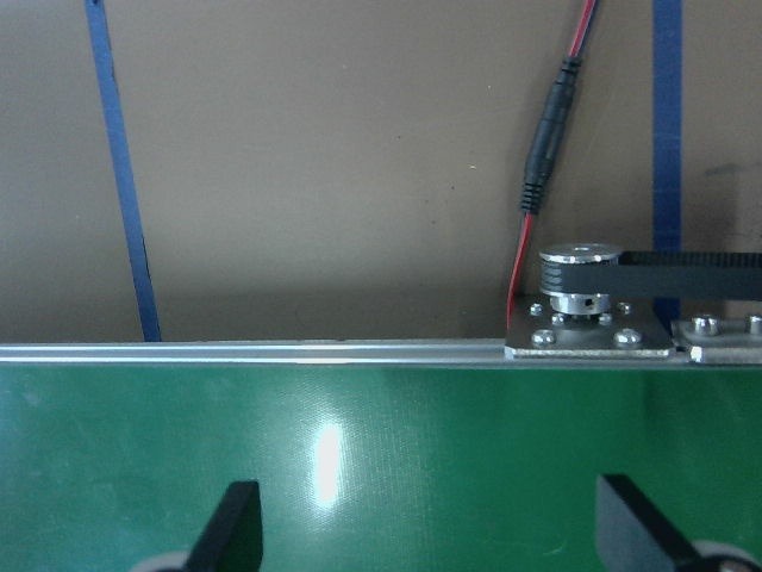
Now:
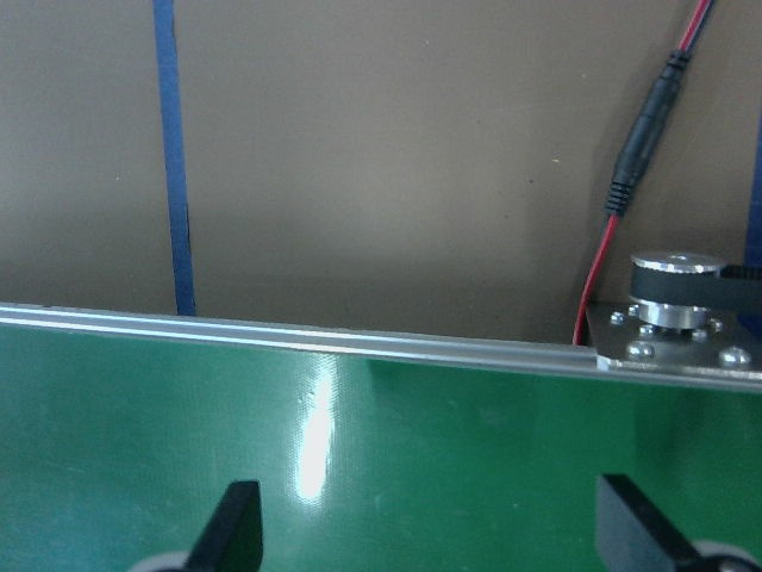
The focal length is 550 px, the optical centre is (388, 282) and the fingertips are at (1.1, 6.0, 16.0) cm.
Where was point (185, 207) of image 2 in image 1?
[141, 238]
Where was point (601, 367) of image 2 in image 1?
[508, 357]
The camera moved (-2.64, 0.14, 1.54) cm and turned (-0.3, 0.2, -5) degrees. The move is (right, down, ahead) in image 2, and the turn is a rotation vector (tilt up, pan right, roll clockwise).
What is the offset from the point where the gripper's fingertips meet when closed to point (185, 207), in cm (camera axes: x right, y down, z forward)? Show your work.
Same point in image 1: (141, 238)
Lens distortion: small
With the camera's turn undone = (141, 238) rotated by (0.3, -0.2, 5) degrees = (143, 214)
Disparity in x = 143 - 185 = -42 px
Pixels from centre = 143 - 388 = -245 px
Depth = (focal length · move right - pixels from centre · move ahead) / disparity = (550 · (-2.64) - (-245) · 1.54) / (-42) = (-1452 - (-377.3)) / (-42) = -1074.7 / (-42) = 25.6 cm
Right of the camera = (x - centre x) · depth / focal length = (185 - 388) · 25.6 / 550 = -9.4 cm
Down from the camera = (y - centre y) · depth / focal length = (207 - 282) · 25.6 / 550 = -3.5 cm
Offset = (right, down, depth) - fingertips = (-9.4, -3.5, 25.6) - (1.1, 6.0, 16.0) = (-10.5, -9.5, 9.6) cm
Is that point where the fingertips would close? no
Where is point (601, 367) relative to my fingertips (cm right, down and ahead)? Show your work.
Same point in image 1: (508, 357)
Lens distortion: small
With the camera's turn undone = (508, 357) rotated by (0.3, -0.2, 5) degrees = (499, 364)
Disparity in x = 499 - 601 = -102 px
Pixels from centre = 499 - 388 = 111 px
Depth = (focal length · move right - pixels from centre · move ahead) / disparity = (550 · (-2.64) - 111 · 1.54) / (-102) = (-1452 - 170.94) / (-102) = -1622.94 / (-102) = 15.9 cm
Right of the camera = (x - centre x) · depth / focal length = (601 - 388) · 15.9 / 550 = 6.2 cm
Down from the camera = (y - centre y) · depth / focal length = (367 - 282) · 15.9 / 550 = 2.5 cm
Offset = (right, down, depth) - fingertips = (6.2, 2.5, 15.9) - (1.1, 6.0, 16.0) = (5.1, -3.5, -0.1) cm
Is that point where the fingertips would close? no
